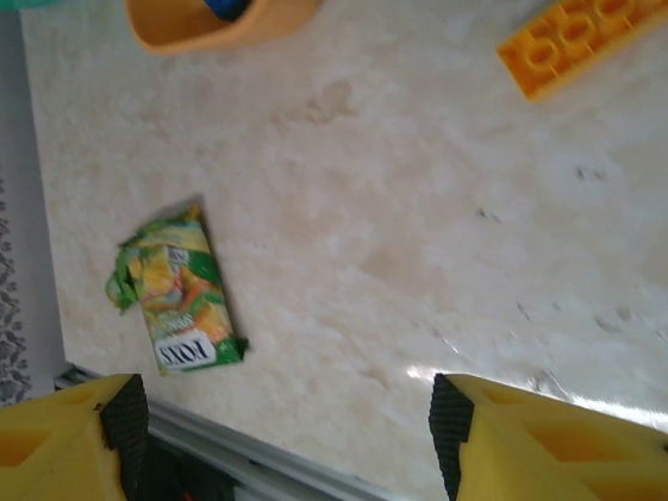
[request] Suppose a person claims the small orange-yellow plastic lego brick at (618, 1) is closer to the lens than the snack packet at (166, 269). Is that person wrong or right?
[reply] right
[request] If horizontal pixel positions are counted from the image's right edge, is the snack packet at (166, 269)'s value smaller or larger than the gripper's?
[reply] larger
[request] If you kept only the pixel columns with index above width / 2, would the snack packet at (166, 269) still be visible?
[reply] no
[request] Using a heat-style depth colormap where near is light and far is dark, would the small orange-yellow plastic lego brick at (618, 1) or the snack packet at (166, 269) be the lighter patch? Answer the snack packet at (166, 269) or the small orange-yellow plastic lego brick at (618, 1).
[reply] the small orange-yellow plastic lego brick
